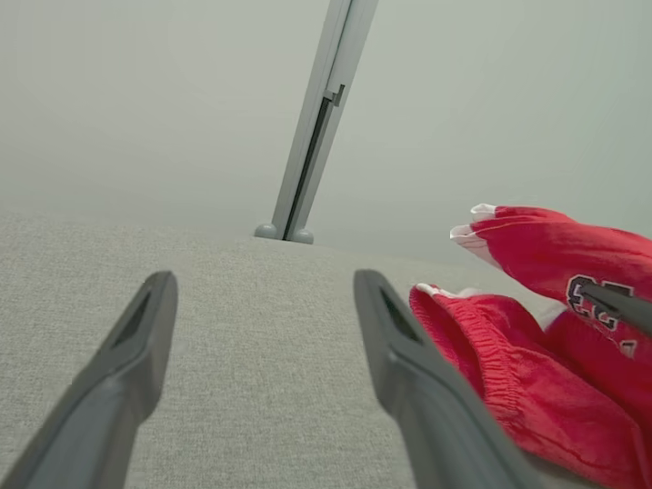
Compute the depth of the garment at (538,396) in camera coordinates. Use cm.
27.8 centimeters
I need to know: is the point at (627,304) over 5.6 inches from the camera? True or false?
True
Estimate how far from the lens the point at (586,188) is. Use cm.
93.9 centimeters
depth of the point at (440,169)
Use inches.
32.9 inches
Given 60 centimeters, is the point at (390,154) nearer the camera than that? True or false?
False
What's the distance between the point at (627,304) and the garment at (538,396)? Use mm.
72 millimeters
